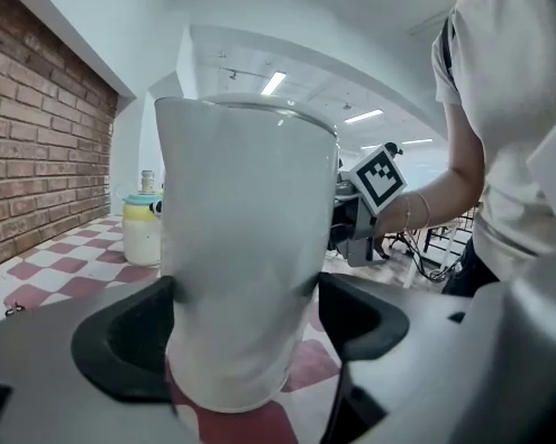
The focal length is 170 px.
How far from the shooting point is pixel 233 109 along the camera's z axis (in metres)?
0.069

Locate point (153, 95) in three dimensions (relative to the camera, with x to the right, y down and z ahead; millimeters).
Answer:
(-775, -797, 711)

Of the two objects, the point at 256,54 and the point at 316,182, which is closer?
the point at 316,182

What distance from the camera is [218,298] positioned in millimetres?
91

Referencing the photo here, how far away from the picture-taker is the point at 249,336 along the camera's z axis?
0.100 m

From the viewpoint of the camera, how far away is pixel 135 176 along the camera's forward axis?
739 millimetres

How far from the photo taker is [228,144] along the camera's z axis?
72mm

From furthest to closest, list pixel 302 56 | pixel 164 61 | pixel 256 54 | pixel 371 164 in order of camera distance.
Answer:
pixel 256 54 → pixel 302 56 → pixel 164 61 → pixel 371 164

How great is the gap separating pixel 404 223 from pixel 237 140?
0.284 m

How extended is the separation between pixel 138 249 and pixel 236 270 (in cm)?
33.9

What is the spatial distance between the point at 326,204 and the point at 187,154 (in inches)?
3.35

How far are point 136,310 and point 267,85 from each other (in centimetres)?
366.0

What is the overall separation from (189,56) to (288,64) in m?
2.218

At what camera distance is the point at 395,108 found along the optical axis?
3.214 metres

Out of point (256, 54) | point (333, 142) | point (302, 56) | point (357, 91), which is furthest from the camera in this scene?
point (357, 91)

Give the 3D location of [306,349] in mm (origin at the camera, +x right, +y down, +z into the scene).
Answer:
(43, 176, 214)

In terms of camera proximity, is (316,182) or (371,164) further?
(371,164)

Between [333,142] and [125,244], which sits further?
[125,244]

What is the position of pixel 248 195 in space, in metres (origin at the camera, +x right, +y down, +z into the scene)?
(-0.014, -0.013, 0.081)

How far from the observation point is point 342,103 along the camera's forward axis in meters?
3.581

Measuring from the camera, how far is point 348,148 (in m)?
5.367

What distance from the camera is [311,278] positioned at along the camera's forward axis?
11.2 centimetres

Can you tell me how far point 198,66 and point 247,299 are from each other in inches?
147.86
